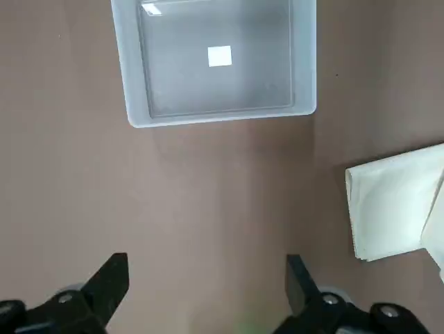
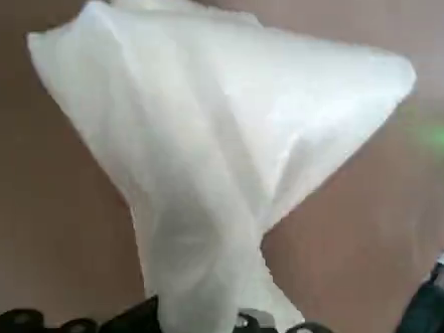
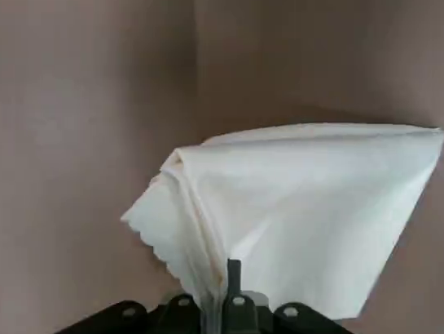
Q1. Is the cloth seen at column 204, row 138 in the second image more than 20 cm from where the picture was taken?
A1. no

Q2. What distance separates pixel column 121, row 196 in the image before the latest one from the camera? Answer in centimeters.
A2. about 30.9 cm

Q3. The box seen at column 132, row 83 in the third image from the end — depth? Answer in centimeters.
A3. about 48.5 cm

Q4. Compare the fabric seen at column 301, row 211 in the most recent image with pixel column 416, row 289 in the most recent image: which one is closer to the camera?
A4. the fabric seen at column 301, row 211 in the most recent image

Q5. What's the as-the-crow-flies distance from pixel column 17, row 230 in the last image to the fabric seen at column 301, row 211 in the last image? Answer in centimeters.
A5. about 27.4 cm

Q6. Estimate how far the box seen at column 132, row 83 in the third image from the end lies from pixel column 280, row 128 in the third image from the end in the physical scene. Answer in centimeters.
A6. about 30.2 cm

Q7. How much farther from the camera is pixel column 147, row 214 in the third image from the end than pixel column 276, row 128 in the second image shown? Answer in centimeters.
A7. 46.2 cm

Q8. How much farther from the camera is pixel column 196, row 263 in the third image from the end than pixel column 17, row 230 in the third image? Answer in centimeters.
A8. 32.5 cm

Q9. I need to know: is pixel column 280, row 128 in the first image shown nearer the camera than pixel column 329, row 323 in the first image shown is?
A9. no

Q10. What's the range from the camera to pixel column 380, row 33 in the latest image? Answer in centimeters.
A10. about 28.0 cm

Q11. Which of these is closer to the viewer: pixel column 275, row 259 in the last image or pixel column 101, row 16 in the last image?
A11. pixel column 275, row 259 in the last image

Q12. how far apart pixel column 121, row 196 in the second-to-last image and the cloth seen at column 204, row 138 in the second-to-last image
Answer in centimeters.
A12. about 19.5 cm

